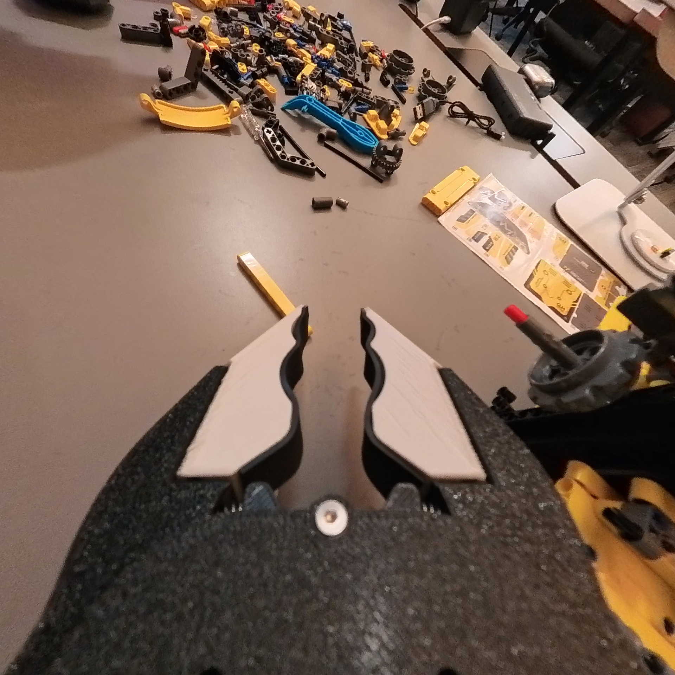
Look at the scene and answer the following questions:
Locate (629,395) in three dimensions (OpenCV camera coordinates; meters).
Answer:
(0.108, 0.021, 0.104)

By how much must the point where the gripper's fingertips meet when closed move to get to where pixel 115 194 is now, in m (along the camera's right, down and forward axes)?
(-0.145, -0.079, 0.033)

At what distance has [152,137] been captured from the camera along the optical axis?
21.4 cm

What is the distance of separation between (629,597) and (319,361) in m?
0.15

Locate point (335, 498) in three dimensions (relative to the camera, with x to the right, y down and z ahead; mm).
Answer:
(-1, 83, 145)

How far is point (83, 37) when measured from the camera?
0.777 feet

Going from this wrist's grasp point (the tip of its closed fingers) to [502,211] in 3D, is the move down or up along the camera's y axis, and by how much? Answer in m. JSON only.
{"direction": "up", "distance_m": 0.119}

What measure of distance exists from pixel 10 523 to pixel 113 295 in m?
0.11

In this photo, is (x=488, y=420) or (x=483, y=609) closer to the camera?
(x=483, y=609)

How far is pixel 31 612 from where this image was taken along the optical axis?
0.10 metres

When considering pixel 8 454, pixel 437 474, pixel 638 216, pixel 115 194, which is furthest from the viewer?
pixel 638 216

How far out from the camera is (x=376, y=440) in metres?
0.07

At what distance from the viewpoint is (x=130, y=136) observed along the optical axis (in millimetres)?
208

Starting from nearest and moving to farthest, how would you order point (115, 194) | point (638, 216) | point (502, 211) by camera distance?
point (115, 194) < point (502, 211) < point (638, 216)

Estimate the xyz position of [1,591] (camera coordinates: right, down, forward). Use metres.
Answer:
(-0.124, 0.094, 0.105)

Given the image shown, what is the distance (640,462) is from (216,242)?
0.781ft

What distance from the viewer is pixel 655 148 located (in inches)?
109.43

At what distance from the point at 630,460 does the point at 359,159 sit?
0.939ft

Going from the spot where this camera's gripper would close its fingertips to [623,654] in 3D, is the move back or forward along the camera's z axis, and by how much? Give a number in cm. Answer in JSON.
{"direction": "back", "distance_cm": 11.2}

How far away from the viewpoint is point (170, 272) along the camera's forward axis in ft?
0.57

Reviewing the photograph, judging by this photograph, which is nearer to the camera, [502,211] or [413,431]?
[413,431]

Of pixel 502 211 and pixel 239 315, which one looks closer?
pixel 239 315

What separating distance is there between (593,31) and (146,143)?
1.92 m

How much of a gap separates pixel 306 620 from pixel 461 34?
751 millimetres

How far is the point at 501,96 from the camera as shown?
15.45 inches

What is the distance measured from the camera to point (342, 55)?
1.101 feet

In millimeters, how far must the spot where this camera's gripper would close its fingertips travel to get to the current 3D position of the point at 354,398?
57
